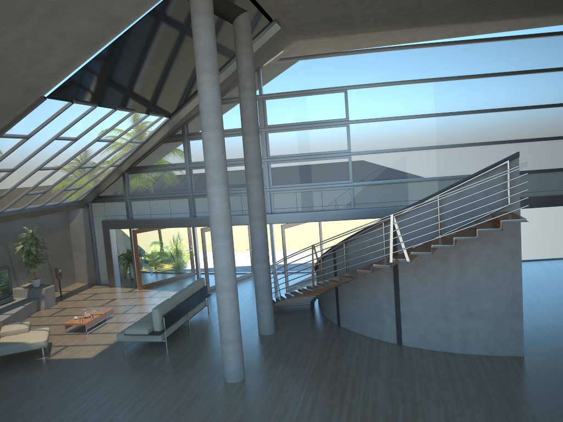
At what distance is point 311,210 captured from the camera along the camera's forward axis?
47.0ft

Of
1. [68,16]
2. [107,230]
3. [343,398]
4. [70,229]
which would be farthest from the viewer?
[70,229]

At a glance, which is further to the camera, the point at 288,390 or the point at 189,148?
the point at 189,148

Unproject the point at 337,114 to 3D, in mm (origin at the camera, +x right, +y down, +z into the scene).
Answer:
(1608, -2753, 13912)

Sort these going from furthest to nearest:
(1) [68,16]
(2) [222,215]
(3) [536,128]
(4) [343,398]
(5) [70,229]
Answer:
(5) [70,229] → (3) [536,128] → (2) [222,215] → (4) [343,398] → (1) [68,16]

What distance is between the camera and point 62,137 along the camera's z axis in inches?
420

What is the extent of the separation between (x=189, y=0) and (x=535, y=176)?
1064 centimetres

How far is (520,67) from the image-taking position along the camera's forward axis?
13.4 m

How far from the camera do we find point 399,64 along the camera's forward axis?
1361 cm

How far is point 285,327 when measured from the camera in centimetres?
1116

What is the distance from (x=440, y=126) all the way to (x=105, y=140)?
9.00 metres

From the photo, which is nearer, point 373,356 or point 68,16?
point 68,16

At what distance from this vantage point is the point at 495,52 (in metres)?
13.4

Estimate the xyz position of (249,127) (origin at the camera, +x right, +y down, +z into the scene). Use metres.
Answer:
(-0.68, -1.78, 10.33)

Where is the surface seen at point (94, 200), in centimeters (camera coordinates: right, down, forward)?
(-638, -35, 1666)

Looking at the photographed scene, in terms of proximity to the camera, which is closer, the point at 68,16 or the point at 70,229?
the point at 68,16

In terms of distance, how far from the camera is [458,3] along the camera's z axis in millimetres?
11329

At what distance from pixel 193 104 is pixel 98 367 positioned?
23.7 ft

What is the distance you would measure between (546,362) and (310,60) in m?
9.58

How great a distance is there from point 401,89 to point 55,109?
29.3ft

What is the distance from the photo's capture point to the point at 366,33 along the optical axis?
44.1 feet

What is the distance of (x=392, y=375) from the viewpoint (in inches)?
329

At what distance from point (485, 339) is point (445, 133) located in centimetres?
671
